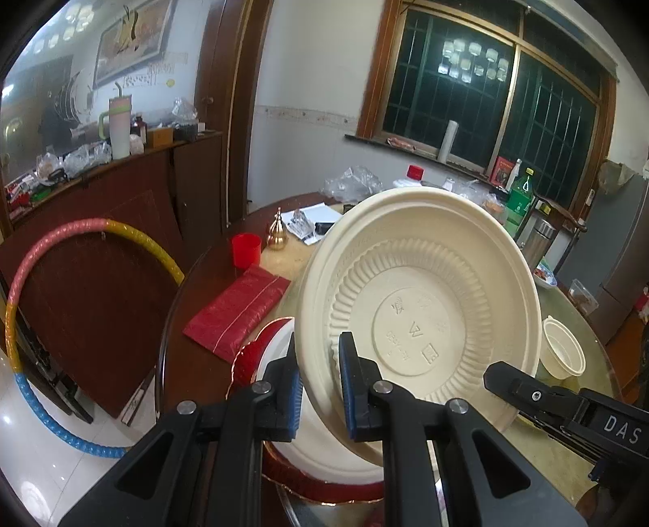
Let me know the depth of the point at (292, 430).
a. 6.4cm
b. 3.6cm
a
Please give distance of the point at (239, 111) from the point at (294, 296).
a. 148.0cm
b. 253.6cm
a
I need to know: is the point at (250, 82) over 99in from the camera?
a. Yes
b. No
b
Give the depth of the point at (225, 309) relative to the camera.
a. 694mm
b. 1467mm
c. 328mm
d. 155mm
c
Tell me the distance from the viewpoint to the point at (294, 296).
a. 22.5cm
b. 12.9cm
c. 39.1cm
c
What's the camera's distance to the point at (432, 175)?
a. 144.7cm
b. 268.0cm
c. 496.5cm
a
